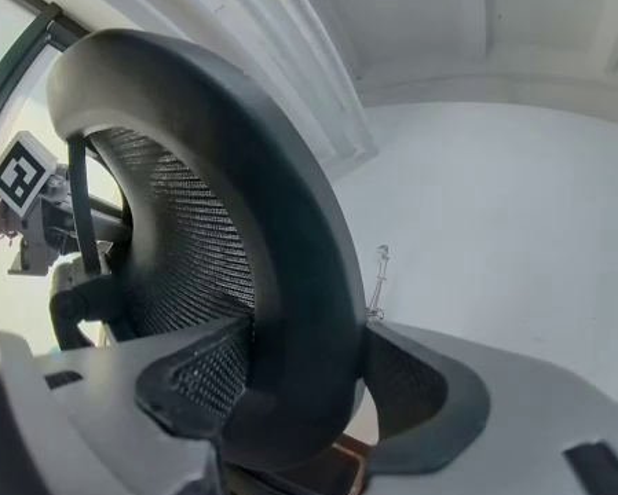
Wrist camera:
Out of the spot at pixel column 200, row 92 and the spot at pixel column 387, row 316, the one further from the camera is the spot at pixel column 387, row 316.
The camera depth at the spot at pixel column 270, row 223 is 7.8 centimetres.
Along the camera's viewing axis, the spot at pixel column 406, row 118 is 133.5 centimetres out.
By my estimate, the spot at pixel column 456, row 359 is 5.8 centimetres from the camera.
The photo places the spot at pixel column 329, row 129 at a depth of 127.6 centimetres.
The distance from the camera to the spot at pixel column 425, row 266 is 106.3 centimetres.
